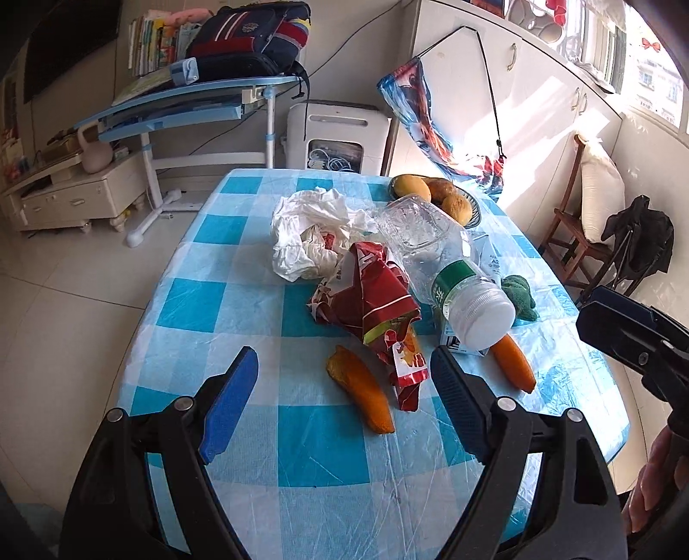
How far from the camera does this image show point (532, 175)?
2.920ft

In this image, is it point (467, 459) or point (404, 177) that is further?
point (404, 177)

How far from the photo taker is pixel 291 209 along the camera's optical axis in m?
0.220

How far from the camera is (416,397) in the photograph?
0.525 feet

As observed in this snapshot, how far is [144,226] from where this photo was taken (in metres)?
0.909

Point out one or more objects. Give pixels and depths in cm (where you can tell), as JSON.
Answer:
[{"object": "crumpled white tissue", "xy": [308, 235]}, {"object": "white appliance", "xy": [338, 136], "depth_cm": 82.1}, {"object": "backpack", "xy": [249, 43]}, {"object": "chair", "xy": [576, 224]}, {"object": "red snack wrapper", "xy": [370, 310], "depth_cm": 14.4}, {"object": "blue checked table", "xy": [241, 310], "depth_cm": 20.7}]

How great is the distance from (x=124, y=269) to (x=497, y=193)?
4.940ft

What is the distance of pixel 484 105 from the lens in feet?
2.302

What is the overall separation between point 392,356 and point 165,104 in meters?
0.947

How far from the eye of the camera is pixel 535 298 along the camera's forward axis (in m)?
0.258

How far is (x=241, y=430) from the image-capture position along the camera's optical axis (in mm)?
139

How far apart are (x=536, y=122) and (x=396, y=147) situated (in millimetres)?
632

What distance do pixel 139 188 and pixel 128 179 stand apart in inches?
3.86

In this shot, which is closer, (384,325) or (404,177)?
(384,325)

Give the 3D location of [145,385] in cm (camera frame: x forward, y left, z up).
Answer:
(14.2, 14.3, -7.7)

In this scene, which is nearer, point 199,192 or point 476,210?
point 476,210

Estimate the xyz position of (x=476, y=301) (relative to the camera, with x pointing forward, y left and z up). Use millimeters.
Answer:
(131, -72, -12)

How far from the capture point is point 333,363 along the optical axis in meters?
0.176
